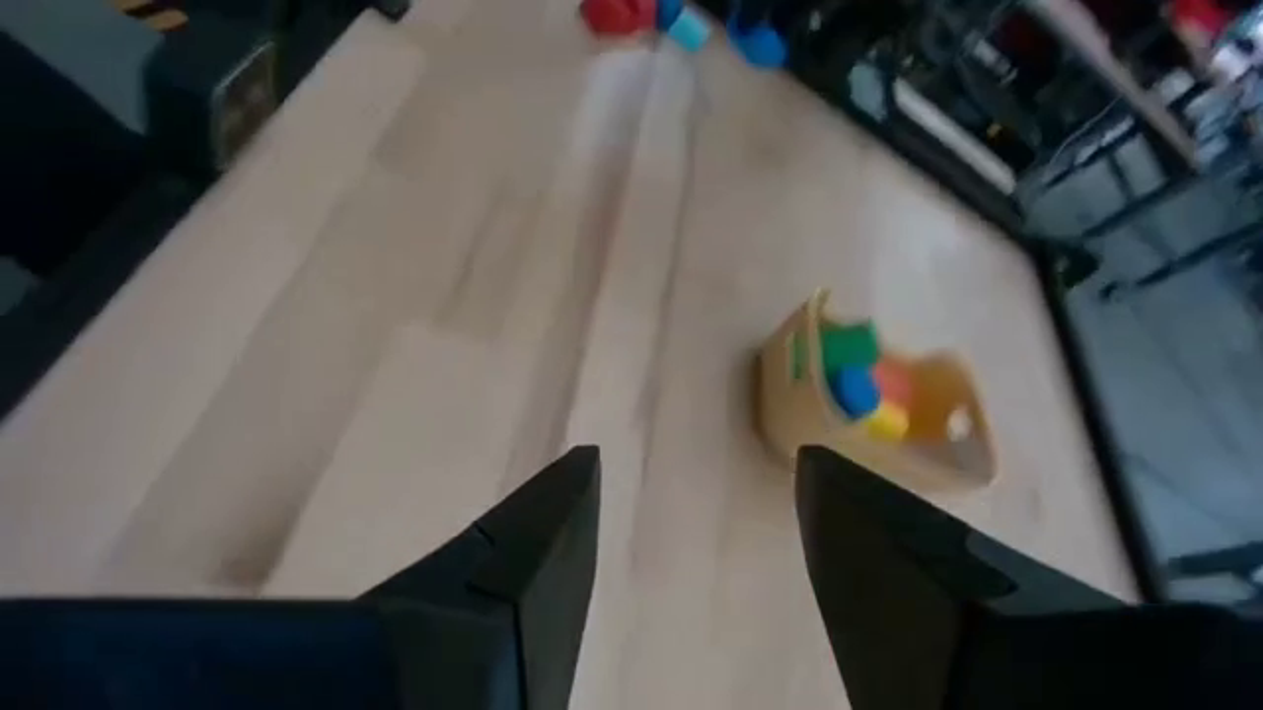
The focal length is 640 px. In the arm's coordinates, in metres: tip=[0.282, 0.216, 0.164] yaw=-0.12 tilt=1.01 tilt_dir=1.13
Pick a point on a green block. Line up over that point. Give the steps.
Green block: at (849, 342)
Spot straight below the gripper: (455, 632)
Error right in the image ≈ 0.208 m
Error up in the image ≈ 0.179 m
Image right, in the arm's axes = (cos(yaw), sin(yaw)) = (cos(-0.12), sin(-0.12)) = (0.993, -0.120)
Image up, in the arm's axes = (-sin(yaw), cos(yaw)) = (0.120, 0.993)
Move = error right × image right + error up × image up = 0.208 × (0.993, -0.120) + 0.179 × (0.120, 0.993) = (0.228, 0.153) m
New position = tip + move = (0.282, 0.216) + (0.228, 0.153) = (0.510, 0.369) m
Distance to move = √(0.228² + 0.153²) = 0.275 m
Already lined up (within 0.02 m)? 0.275 ≥ 0.02, so no
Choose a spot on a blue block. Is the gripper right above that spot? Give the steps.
Blue block: at (853, 385)
Spot straight below the gripper: (455, 632)
Error right in the image ≈ 0.186 m
Error up in the image ≈ 0.134 m
Image right, in the arm's axes = (cos(yaw), sin(yaw)) = (cos(-0.12), sin(-0.12)) = (0.993, -0.120)
Image up, in the arm's axes = (-sin(yaw), cos(yaw)) = (0.120, 0.993)
Move = error right × image right + error up × image up = 0.186 × (0.993, -0.120) + 0.134 × (0.120, 0.993) = (0.201, 0.111) m
New position = tip + move = (0.282, 0.216) + (0.201, 0.111) = (0.483, 0.327) m
Distance to move = √(0.201² + 0.111²) = 0.230 m
Lined up (within 0.02 m)? 0.230 ≥ 0.02, so no
